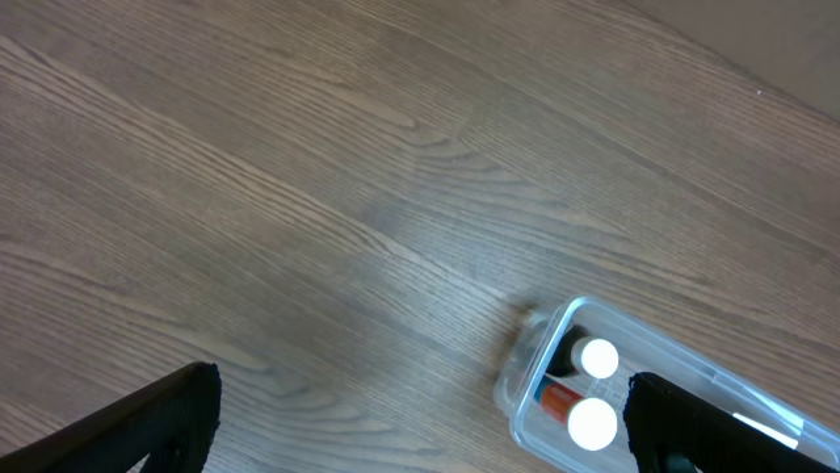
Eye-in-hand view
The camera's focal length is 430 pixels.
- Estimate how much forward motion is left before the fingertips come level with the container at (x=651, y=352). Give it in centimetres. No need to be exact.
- 28 cm or so.
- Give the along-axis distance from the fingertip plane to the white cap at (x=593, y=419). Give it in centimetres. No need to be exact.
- 14 cm or so.
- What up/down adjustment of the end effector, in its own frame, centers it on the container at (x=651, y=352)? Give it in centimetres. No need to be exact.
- Move 23 cm down.
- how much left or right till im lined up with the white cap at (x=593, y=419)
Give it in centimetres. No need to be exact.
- That's 12 cm right.
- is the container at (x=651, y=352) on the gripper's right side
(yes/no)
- Yes.
